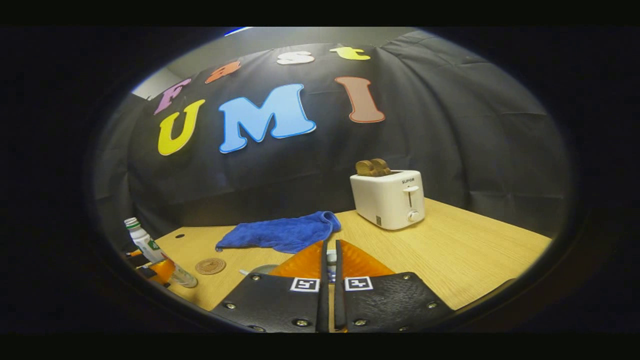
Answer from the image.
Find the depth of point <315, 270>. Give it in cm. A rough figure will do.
9 cm
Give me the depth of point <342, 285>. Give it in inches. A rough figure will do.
3 in
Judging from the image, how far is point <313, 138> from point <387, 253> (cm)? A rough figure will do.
45 cm
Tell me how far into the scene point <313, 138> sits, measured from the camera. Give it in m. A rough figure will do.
0.52 m
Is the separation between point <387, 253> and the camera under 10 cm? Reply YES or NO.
NO
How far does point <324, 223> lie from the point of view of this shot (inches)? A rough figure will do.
19 in
